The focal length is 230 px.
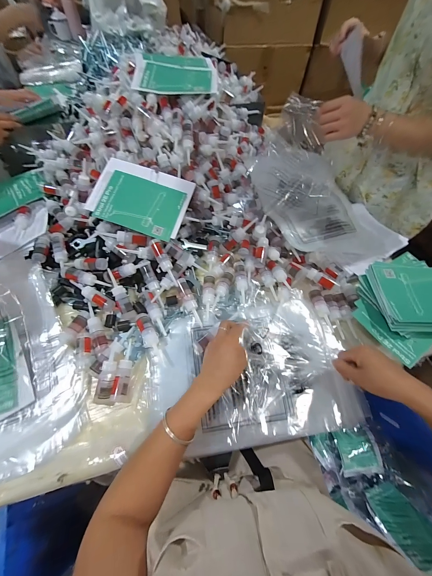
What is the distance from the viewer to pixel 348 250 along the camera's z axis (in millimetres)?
558

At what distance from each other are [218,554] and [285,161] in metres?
0.698

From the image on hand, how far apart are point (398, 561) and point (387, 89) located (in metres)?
0.807

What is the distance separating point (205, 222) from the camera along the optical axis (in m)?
0.597

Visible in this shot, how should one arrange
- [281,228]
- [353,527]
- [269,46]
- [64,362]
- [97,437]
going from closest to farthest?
[353,527] < [97,437] < [64,362] < [281,228] < [269,46]

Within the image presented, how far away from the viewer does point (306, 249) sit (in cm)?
51.8

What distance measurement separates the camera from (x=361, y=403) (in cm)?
43.0

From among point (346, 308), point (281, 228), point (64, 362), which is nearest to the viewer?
point (64, 362)

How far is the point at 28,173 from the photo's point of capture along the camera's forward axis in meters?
0.676

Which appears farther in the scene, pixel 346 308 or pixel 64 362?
pixel 346 308

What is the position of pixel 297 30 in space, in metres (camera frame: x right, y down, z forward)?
(0.431, -1.362, 1.224)

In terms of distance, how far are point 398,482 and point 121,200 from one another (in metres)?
1.186

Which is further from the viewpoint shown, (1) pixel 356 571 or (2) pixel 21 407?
(2) pixel 21 407

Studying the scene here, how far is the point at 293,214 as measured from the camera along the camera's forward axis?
0.575 metres

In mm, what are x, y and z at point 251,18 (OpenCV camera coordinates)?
(177, -1331, 1143)

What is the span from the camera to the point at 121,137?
58.8 cm

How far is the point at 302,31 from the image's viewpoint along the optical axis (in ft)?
4.037

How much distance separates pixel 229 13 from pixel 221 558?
179.0 cm

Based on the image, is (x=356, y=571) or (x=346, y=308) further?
(x=346, y=308)

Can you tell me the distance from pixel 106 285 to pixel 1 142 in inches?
20.88

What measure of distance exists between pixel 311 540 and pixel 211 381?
202 mm

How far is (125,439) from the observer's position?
389mm

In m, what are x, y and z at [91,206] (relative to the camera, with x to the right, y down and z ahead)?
(-0.273, -0.179, 0.507)
